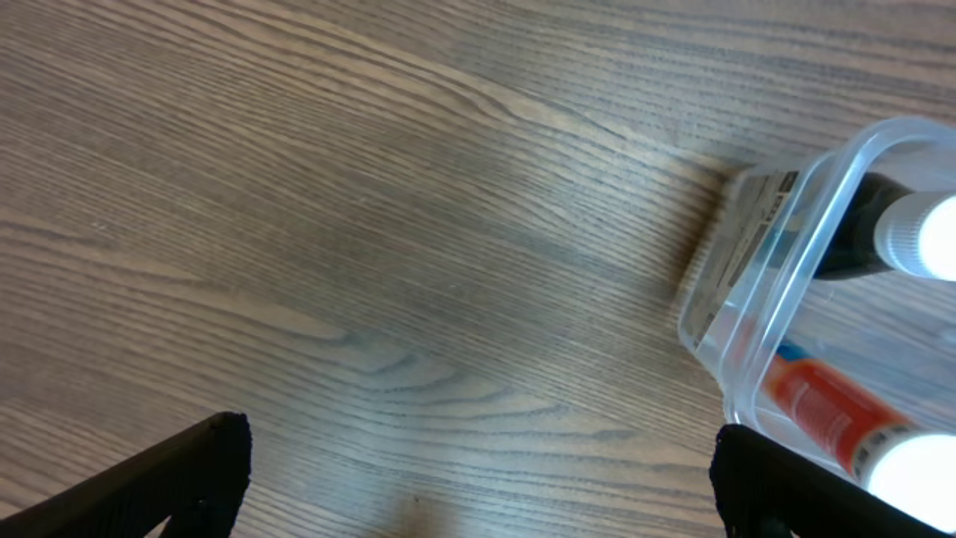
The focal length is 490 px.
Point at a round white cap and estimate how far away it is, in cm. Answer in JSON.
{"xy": [914, 236], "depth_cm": 15.9}
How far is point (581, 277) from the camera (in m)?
0.279
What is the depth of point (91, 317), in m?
0.295
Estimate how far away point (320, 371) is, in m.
0.295
